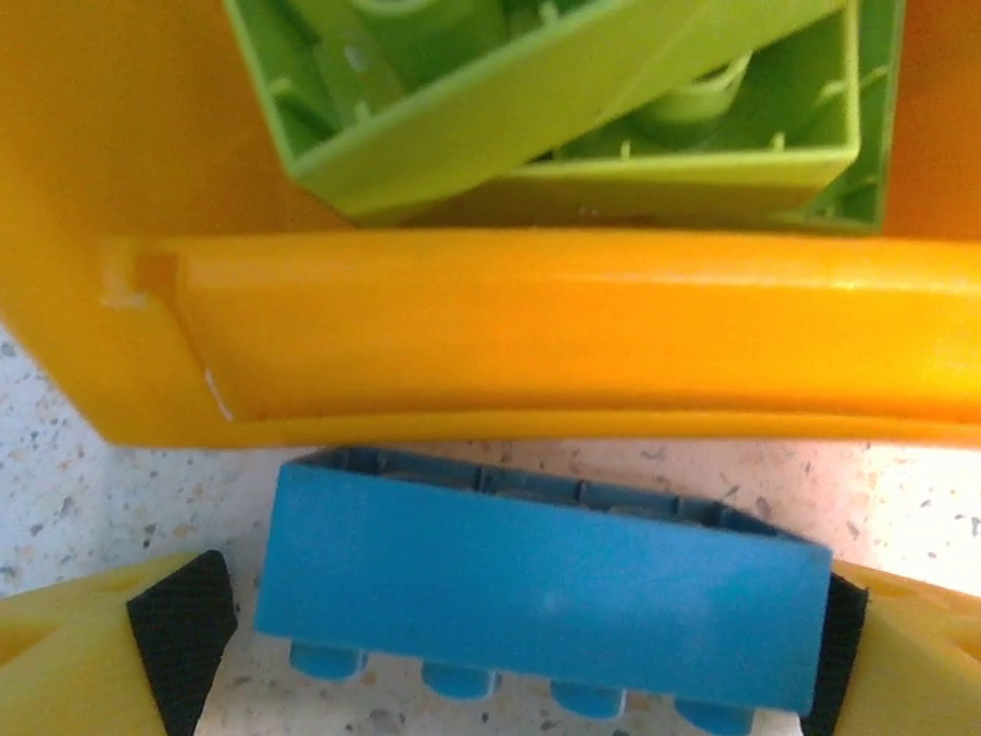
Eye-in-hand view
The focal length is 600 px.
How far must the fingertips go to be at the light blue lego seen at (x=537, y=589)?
0.029 metres
